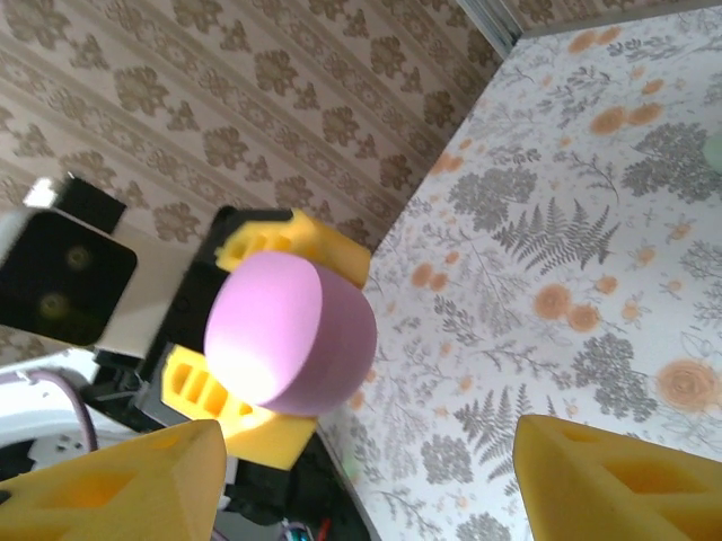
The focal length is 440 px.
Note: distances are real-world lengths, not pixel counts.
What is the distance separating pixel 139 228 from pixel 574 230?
61.1 cm

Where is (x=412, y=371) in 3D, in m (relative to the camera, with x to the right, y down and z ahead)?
(0.062, 0.131, 0.572)

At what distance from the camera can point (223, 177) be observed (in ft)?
2.310

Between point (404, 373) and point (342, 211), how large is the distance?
345mm

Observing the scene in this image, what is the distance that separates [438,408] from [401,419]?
5.9 centimetres

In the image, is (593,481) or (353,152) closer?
(593,481)

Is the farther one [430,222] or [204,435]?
[430,222]

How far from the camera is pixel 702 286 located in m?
0.367

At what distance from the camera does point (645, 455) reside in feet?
0.233

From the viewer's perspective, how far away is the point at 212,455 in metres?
0.087

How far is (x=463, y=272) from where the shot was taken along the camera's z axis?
589 mm

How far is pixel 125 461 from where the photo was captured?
72mm

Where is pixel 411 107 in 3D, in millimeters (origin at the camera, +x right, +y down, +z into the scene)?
(85, -294, 794)

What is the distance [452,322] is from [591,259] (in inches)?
7.04

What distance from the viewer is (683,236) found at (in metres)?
0.398

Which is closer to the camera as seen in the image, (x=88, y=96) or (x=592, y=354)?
(x=592, y=354)

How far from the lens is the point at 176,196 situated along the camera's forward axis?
0.684 meters

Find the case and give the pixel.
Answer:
(288, 331)
